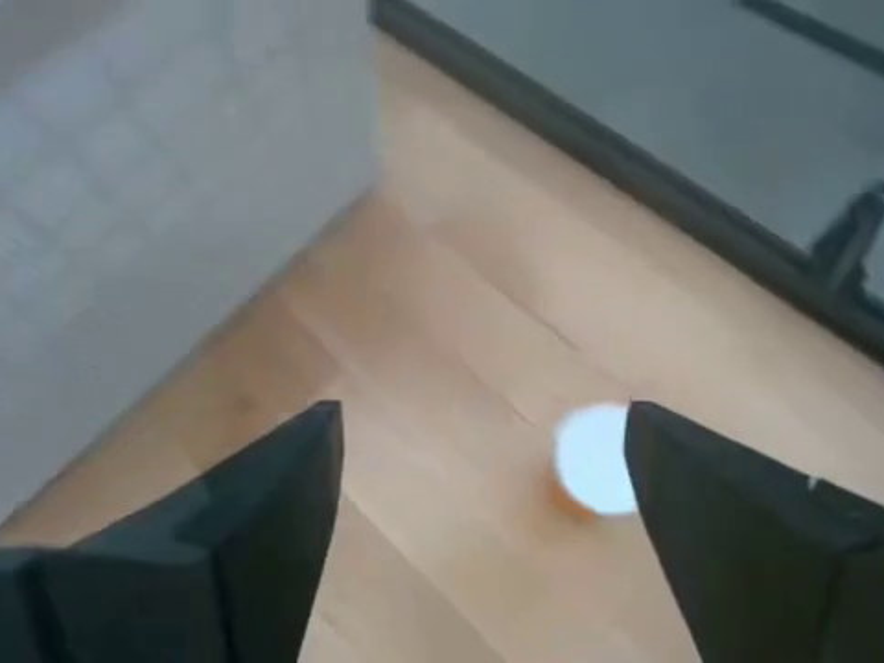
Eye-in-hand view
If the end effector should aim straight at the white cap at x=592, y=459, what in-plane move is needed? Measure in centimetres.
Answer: right: 5.6 centimetres / down: 7.7 centimetres
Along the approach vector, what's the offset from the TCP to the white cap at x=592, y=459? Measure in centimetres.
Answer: 11.2 centimetres
